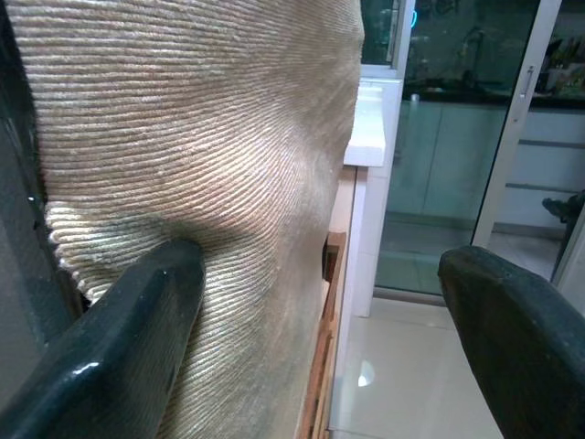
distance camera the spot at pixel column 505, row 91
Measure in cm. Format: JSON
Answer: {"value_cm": 104.2}
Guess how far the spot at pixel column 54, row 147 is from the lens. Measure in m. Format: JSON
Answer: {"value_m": 0.081}
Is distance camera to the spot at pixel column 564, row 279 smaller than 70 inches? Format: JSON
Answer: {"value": true}
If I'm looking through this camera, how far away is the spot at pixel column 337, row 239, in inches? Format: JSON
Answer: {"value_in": 26.2}
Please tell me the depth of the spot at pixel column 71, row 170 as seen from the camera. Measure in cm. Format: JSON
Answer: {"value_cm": 8.4}
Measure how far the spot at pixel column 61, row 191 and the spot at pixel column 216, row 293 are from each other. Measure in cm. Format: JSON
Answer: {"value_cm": 5.0}
